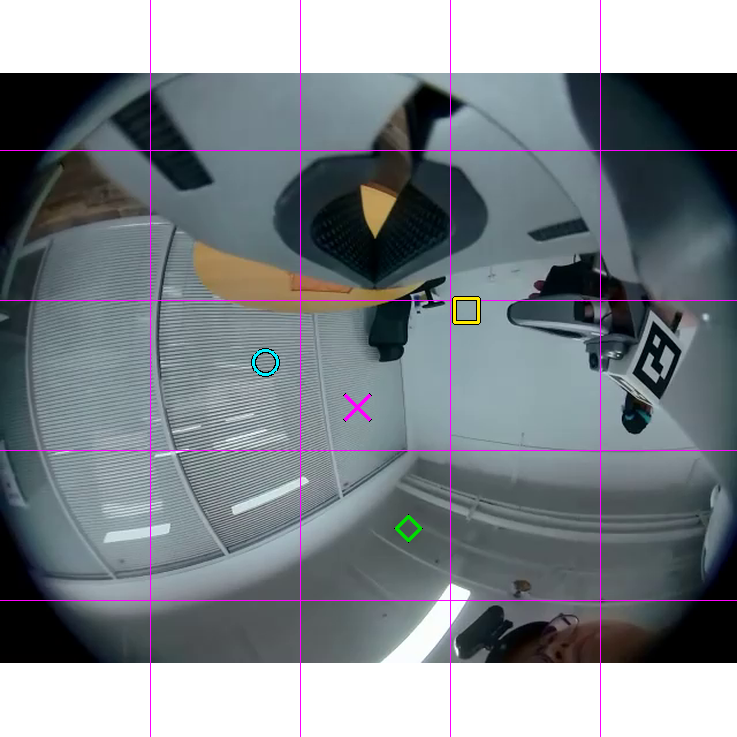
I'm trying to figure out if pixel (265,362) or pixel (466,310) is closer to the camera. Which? pixel (265,362)
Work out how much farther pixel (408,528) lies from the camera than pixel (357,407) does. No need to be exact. 0.4 m
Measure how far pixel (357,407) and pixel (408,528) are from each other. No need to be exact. 2.1 m
